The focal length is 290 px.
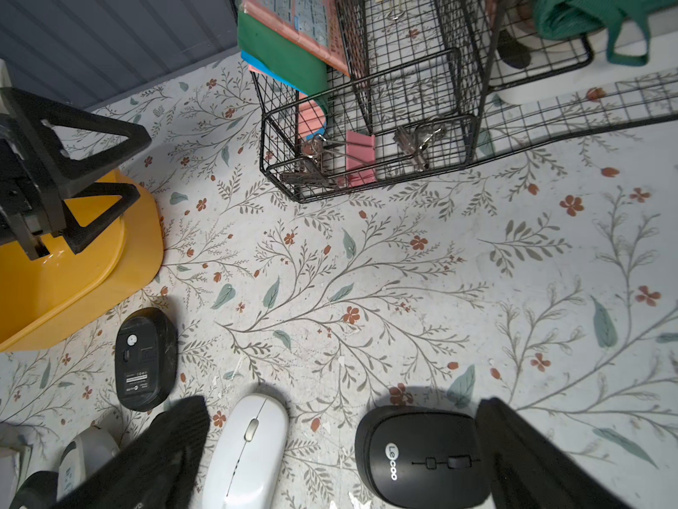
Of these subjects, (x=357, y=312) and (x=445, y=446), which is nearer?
(x=445, y=446)

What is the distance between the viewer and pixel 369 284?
27.8 cm

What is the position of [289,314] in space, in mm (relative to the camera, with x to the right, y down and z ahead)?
(-51, 58, 297)

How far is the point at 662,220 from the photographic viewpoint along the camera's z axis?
0.22 metres

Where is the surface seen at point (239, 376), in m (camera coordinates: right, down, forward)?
(-0.102, 0.116, 0.297)

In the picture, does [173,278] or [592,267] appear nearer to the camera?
[592,267]

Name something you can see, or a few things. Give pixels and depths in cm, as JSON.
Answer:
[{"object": "black mouse", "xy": [422, 453], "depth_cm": 20.5}, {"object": "white mouse", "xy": [248, 450], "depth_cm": 25.0}, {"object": "mustard-yellow storage box", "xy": [59, 287], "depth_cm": 42.2}]

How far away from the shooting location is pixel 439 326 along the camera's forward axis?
248mm

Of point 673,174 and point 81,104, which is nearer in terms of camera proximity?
point 673,174

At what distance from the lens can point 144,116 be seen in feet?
1.56

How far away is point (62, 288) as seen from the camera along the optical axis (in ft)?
1.37

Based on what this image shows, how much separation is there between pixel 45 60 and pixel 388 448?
72.2 centimetres

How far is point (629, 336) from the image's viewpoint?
20.5 cm

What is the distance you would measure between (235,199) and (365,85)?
20.4cm

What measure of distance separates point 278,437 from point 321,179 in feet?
0.74

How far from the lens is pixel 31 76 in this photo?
496 mm

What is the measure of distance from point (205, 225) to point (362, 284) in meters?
0.22

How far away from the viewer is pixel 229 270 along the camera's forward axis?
335mm
